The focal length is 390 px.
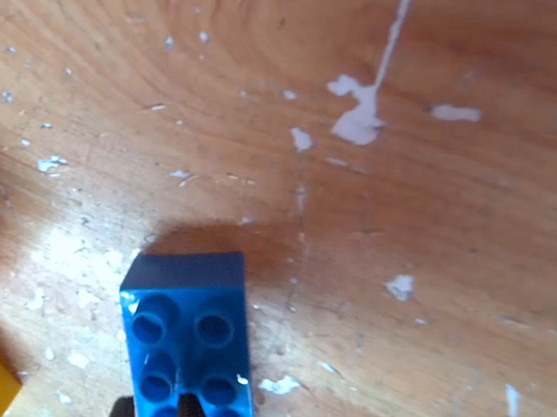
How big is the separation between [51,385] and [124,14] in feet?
0.381

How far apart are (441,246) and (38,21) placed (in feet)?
0.389

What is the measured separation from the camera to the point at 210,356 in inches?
3.92

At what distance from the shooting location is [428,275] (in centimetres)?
12.0

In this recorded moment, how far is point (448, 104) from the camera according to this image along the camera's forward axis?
10.7 centimetres

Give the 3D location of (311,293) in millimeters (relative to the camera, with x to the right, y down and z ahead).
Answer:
(8, 22, 119)

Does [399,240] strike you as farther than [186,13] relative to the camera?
Yes

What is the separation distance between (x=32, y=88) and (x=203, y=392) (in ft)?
0.291

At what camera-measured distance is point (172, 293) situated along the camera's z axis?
0.094m

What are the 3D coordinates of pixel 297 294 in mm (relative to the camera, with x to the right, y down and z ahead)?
(4, 23, 119)

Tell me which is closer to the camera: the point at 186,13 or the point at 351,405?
the point at 186,13

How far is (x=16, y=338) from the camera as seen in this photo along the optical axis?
0.381 feet

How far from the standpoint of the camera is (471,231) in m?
0.117

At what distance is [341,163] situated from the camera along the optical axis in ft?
0.358

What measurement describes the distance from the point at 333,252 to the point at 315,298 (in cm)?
1.4

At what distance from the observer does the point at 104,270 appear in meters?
0.112
